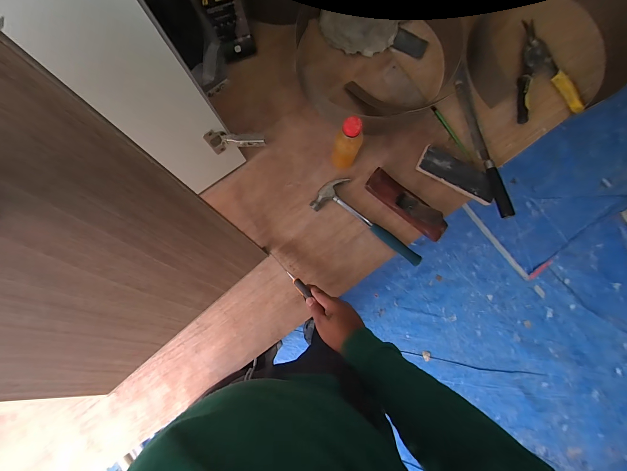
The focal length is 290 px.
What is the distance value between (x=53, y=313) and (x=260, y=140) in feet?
1.310

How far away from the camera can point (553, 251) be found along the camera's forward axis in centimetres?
122.8

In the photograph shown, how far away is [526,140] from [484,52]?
222 mm

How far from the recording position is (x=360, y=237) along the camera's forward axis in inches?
24.58

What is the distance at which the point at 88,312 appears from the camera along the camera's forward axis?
43.1cm

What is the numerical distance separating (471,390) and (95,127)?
145.2cm

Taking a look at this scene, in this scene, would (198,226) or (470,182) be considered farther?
(470,182)

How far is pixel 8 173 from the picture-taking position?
0.270 m

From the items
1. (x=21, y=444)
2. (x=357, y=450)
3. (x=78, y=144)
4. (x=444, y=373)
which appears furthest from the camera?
(x=444, y=373)

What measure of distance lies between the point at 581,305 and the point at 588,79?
0.963 meters

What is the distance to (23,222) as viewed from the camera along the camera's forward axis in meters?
0.307

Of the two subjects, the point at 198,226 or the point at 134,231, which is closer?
the point at 134,231

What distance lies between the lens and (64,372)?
1.575ft

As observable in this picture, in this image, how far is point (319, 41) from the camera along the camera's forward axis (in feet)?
2.114

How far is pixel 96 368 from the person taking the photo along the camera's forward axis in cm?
51.4

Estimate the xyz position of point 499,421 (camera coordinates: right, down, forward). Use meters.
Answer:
(0.756, 0.755, 1.166)

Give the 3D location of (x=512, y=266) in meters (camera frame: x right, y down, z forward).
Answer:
(0.865, 0.136, 1.245)

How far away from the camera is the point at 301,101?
2.097 feet

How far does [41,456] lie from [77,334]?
1.231 ft

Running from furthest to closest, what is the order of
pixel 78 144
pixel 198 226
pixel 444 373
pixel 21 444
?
pixel 444 373, pixel 21 444, pixel 198 226, pixel 78 144

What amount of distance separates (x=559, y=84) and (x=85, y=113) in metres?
0.886

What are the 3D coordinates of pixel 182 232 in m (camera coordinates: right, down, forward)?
(-0.201, -0.005, 0.439)

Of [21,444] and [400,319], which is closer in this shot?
[21,444]
